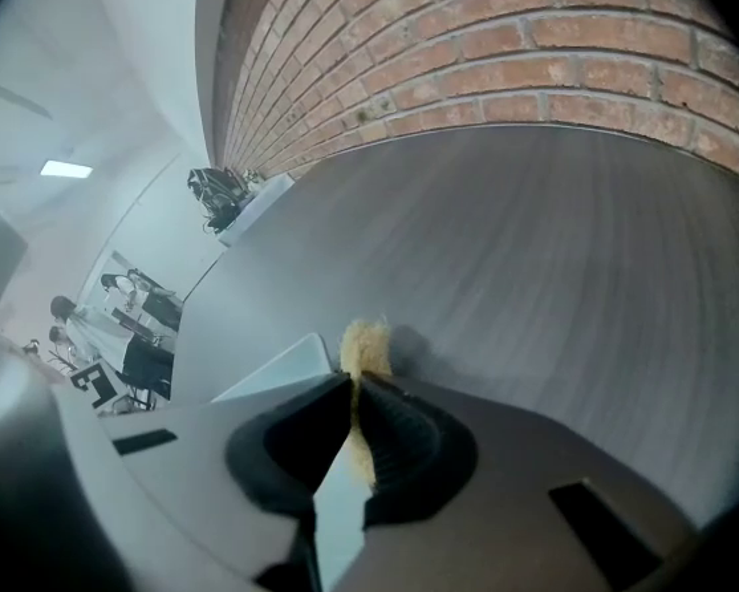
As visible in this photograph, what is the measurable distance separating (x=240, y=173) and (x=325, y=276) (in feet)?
8.562

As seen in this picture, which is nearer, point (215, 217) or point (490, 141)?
point (490, 141)

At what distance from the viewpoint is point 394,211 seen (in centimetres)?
25.1

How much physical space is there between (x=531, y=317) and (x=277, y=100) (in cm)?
96.6

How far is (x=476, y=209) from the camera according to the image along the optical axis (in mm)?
187

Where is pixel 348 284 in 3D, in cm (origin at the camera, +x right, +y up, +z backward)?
(-2.3, 1.2, -21.8)

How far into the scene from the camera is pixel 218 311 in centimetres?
36.2

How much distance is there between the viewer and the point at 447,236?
188mm

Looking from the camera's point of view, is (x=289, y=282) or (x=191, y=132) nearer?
(x=289, y=282)

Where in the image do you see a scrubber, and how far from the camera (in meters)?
[365,344], 0.126 meters

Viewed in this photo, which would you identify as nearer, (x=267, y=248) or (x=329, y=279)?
(x=329, y=279)

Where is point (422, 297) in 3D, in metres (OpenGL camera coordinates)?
(0.045, -0.002, -0.167)

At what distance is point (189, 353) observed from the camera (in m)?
0.337

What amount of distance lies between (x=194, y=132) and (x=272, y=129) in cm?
138.3

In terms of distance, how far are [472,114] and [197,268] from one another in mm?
4594

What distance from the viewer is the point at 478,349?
0.126 meters

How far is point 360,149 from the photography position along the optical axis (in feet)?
1.691

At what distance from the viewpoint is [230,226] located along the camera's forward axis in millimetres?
956
